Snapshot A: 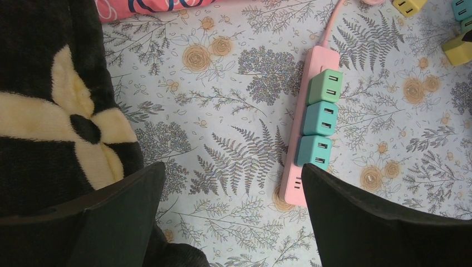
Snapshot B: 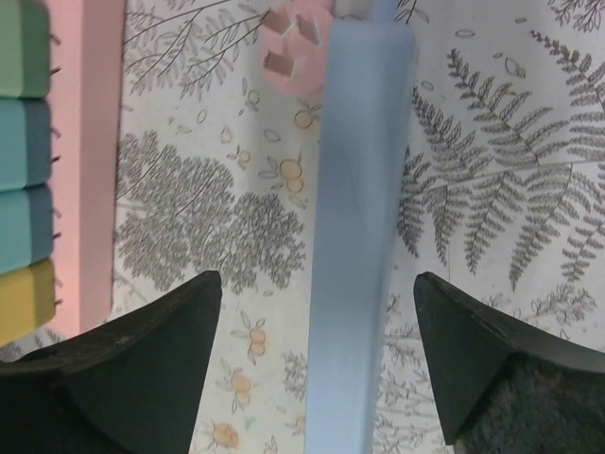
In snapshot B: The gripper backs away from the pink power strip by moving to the right.
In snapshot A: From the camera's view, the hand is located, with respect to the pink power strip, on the left.
